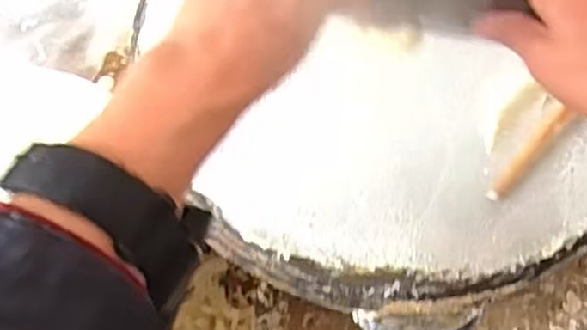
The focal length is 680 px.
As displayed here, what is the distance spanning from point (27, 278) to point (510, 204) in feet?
0.934

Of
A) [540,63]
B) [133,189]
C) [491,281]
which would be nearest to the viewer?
[133,189]

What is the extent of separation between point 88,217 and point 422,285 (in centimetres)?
22.5

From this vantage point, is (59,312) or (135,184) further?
(135,184)

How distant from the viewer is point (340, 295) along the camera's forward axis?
42.3cm

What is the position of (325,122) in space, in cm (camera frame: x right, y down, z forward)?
(2.2, -2.8, 44.7)

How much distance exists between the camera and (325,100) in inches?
17.71

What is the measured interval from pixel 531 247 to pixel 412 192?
82 millimetres

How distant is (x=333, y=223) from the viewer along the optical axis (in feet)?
1.409

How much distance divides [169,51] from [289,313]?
32.0cm

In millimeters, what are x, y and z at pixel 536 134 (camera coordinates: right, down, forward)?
(156, -19, 419)

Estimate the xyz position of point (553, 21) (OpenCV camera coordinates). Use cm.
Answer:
(12.0, -6.6, 29.8)

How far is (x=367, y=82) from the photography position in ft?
1.480

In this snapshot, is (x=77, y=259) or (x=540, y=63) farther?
(x=540, y=63)

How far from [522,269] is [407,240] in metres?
0.073

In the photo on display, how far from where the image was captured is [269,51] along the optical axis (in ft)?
0.953

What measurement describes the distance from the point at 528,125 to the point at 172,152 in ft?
0.815

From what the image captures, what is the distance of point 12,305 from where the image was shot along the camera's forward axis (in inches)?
9.05

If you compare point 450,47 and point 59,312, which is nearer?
point 59,312

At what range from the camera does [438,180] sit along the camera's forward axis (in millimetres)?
427

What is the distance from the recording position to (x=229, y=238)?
440 millimetres

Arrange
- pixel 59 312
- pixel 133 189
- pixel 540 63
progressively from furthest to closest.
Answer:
pixel 540 63, pixel 133 189, pixel 59 312

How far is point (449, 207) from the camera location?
0.422 m
